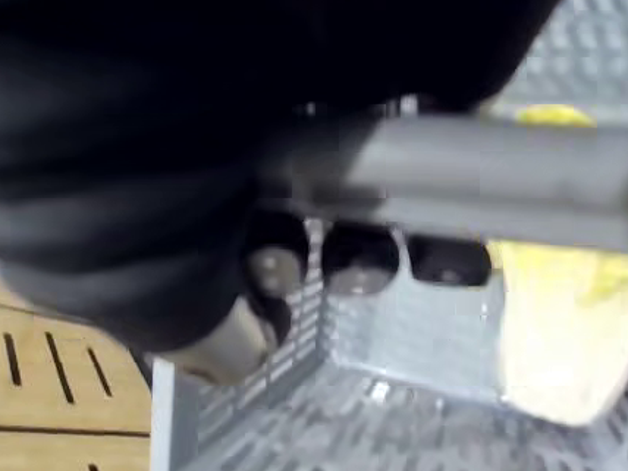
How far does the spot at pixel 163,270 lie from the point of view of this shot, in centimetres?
Looks like 6.4cm.
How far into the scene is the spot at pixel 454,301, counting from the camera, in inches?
Roughly 13.0in from the viewpoint.
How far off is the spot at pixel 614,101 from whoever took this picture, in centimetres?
Roughly 29.5cm from the viewpoint.
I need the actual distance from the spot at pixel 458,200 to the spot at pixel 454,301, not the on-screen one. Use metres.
0.281m or so.
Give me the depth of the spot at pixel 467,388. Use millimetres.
Looks like 340mm.
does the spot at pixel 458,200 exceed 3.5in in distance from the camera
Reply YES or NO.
NO
